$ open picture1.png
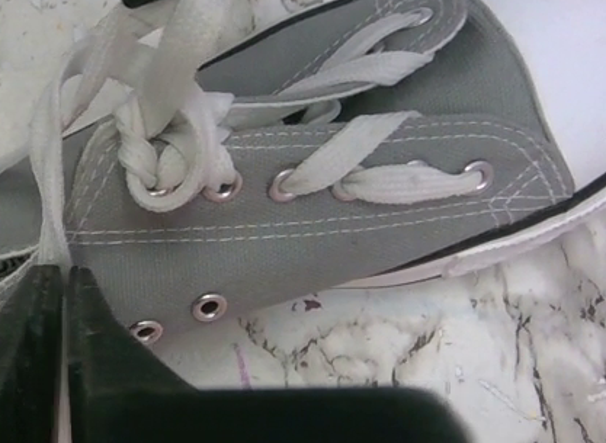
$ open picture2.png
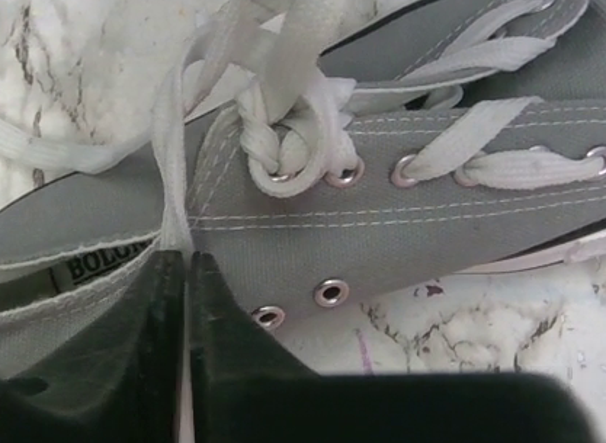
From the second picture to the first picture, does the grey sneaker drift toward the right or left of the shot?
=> left
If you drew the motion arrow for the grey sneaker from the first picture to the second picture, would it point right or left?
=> right
